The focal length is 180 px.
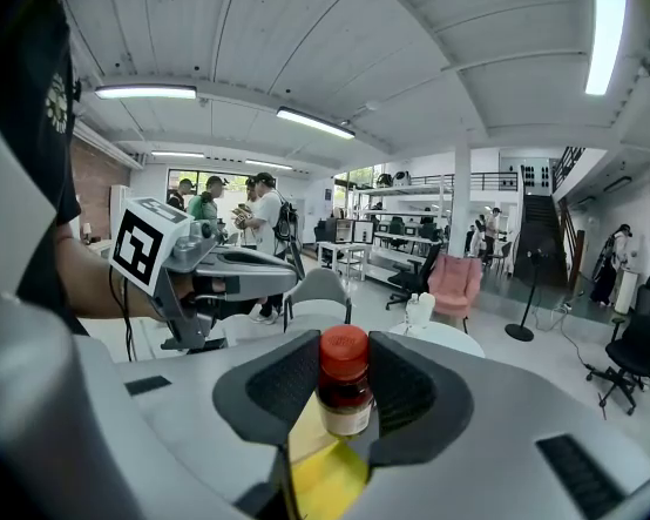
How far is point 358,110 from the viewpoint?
6.584 feet

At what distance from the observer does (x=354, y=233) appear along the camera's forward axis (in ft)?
10.918

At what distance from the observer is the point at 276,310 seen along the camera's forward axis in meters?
2.264

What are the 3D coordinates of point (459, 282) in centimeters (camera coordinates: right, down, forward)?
(175.6, 32.4, 197.2)

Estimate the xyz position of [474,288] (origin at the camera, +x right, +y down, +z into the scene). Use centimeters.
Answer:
(173.6, 36.5, 167.3)

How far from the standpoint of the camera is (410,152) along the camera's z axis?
9.541ft

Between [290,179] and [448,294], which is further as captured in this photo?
[290,179]

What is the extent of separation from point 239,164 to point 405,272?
581.8 cm

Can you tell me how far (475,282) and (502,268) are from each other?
275.9cm

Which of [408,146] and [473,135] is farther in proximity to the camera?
[408,146]

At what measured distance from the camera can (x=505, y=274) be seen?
2.915m

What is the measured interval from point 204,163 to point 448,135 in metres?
6.436

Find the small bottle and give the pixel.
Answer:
(345, 387)

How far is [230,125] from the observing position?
8.663ft

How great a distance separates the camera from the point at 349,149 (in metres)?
3.697

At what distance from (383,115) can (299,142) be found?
2045 millimetres

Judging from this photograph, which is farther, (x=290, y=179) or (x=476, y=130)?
(x=290, y=179)

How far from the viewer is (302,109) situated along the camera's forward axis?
2150 millimetres
